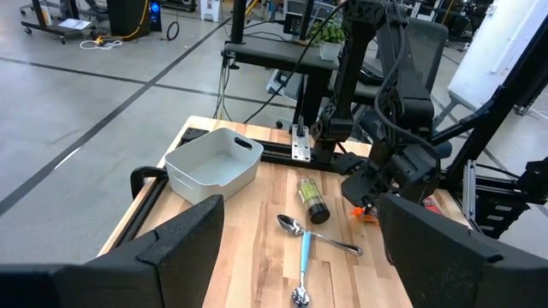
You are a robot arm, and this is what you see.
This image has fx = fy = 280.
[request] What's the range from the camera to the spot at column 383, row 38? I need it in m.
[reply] Approximately 0.486 m.
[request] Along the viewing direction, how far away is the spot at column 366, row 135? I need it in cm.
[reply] Maybe 162.8 cm.
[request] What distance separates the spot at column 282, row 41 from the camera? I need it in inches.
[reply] Maybe 48.5 in.
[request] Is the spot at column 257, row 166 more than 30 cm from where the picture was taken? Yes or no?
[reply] yes
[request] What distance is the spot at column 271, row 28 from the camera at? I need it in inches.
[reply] That's 53.9 in.
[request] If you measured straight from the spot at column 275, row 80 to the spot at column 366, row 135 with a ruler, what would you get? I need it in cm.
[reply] 86.4 cm or so.
